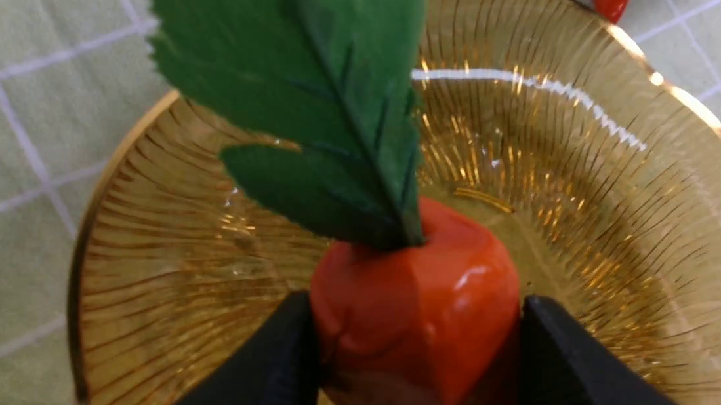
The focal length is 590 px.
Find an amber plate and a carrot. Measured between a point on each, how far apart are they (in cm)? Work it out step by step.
Amber plate: at (581, 156), depth ~ 25.0 cm
Carrot: at (415, 305), depth ~ 9.7 cm
Gap in the image plane ~ 7.9 cm
Depth gap = 25.0 - 9.7 = 15.3 cm
Total distance = sqrt(gap in the image plane**2 + depth gap**2) = sqrt(7.9**2 + 15.3**2) = 17.2 cm
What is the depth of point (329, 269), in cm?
10.8
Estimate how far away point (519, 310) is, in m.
0.111
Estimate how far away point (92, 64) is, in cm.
20.3
